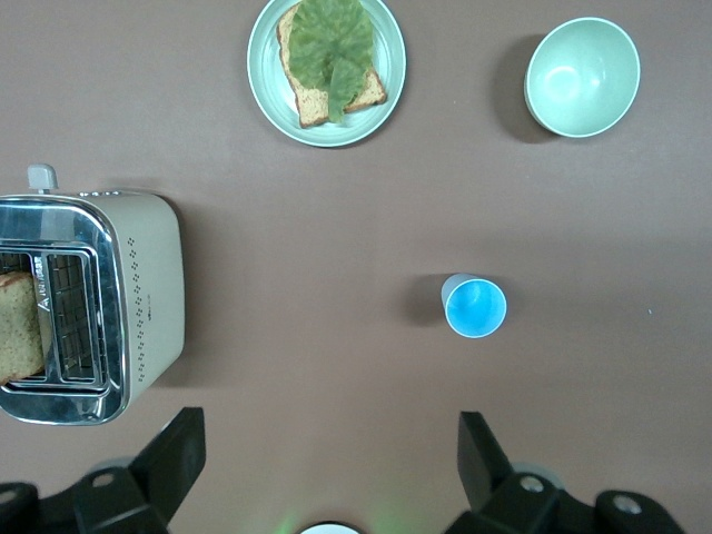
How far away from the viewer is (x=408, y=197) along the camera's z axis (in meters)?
0.597

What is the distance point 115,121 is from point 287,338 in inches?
14.94

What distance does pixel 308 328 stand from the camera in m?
0.636

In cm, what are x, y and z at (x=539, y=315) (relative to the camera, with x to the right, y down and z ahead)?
(26.4, 6.4, 63.2)

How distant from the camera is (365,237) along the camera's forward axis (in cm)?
60.8

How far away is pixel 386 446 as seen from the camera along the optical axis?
26.63 inches

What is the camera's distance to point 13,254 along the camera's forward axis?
441mm

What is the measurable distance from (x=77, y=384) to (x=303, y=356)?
28.6 centimetres

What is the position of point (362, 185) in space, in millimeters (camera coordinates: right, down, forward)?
(4, -119, 593)

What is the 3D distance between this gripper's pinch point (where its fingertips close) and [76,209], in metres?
0.398

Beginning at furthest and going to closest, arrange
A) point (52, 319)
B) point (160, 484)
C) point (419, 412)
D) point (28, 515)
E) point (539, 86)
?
point (419, 412) > point (539, 86) > point (52, 319) > point (160, 484) > point (28, 515)

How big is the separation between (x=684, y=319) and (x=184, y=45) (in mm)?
803

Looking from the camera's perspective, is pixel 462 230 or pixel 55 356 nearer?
pixel 55 356

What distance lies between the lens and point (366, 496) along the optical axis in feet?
2.280

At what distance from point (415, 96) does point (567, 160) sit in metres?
0.226

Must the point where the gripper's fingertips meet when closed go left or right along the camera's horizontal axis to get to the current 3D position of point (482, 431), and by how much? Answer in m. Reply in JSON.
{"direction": "right", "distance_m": 0.048}

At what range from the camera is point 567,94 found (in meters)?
0.556

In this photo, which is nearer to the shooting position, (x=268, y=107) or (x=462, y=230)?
(x=268, y=107)

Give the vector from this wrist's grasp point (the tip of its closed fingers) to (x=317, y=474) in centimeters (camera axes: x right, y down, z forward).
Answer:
(-5.7, 26.2, 52.3)

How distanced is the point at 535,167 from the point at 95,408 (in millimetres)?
622

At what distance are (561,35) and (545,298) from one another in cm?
34.5

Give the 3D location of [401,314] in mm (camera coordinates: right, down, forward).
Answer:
(61, 62, 632)

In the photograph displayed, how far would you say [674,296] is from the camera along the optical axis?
2.054 ft

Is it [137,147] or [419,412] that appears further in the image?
[419,412]

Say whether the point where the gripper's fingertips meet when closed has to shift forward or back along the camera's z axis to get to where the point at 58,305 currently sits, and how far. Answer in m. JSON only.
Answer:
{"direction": "forward", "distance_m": 0.288}

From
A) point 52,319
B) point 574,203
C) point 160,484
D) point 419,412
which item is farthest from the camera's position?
point 419,412

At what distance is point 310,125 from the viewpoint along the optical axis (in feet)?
1.839
